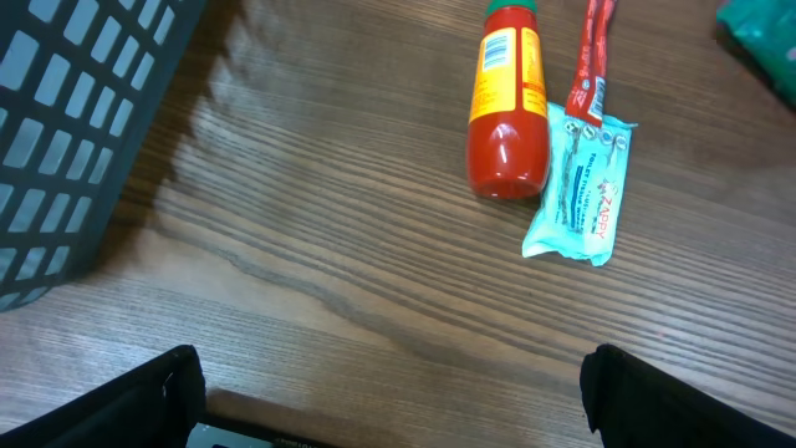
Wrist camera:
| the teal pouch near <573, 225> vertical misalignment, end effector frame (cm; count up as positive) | -6.4 |
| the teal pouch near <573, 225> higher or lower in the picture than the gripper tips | higher |
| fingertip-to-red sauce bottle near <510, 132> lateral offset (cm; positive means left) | -7.9 |
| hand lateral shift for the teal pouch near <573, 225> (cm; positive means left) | -13.5 |
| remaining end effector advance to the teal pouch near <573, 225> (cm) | 20.7 |
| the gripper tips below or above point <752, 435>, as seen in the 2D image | above |
